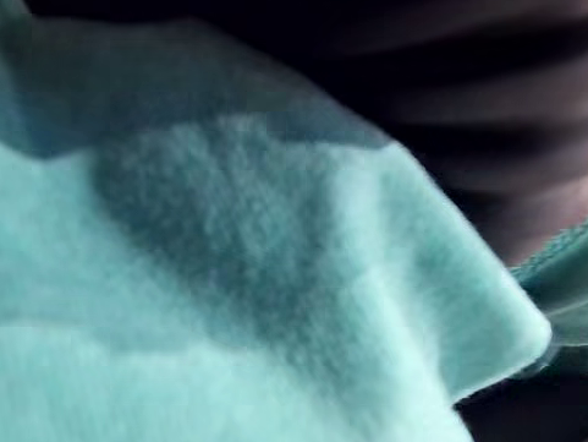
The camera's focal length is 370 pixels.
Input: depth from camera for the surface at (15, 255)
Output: 58 millimeters.
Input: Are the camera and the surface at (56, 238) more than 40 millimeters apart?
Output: Yes.
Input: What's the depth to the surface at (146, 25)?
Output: 63 millimeters.
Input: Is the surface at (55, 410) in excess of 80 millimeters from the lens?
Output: No.
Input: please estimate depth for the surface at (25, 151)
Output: 64 millimeters.
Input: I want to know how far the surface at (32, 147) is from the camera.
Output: 64 millimeters.
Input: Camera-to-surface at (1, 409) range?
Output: 48 millimeters.
